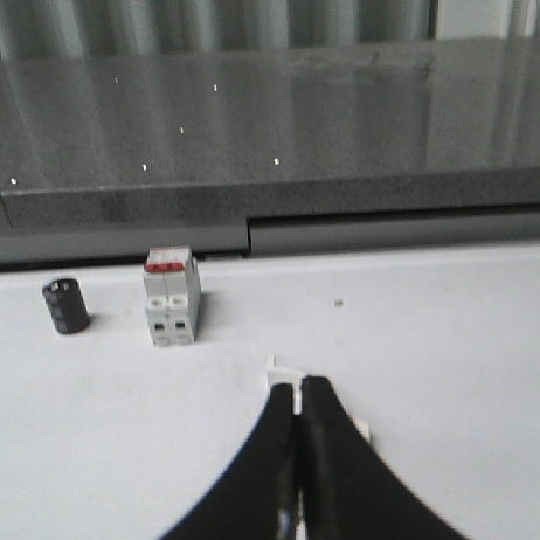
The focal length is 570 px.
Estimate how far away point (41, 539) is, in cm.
35.3
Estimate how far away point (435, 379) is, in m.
0.453
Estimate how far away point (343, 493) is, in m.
0.074
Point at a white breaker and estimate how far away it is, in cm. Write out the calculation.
Location: (171, 277)
Endpoints: (170, 248), (176, 343)
Size in pixels = √((176 - 170)² + (343 - 248)²) = 95 px
True size ≈ 8.1 cm
Distance from the camera = focal length · true size / size in pixels = 570 · 8.1 / 95 = 48.6 cm
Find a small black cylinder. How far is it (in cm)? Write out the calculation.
Location: (63, 298)
Endpoints: (57, 279), (75, 332)
Size in pixels = √((75 - 57)² + (332 - 279)²) = 56 px
True size ≈ 4.9 cm
Distance from the camera = focal length · true size / size in pixels = 570 · 4.9 / 56 = 49.9 cm
